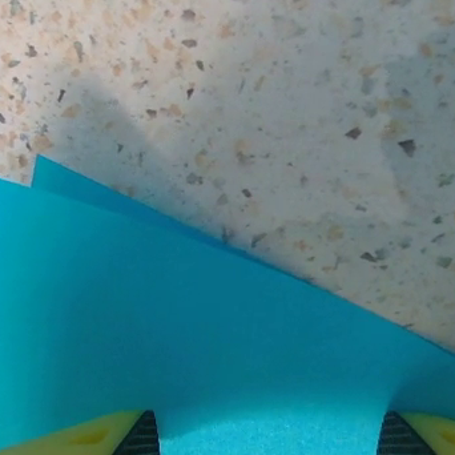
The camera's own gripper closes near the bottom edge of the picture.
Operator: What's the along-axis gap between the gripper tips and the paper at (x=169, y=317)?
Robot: about 0.5 inches
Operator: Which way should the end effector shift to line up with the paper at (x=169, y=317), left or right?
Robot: left
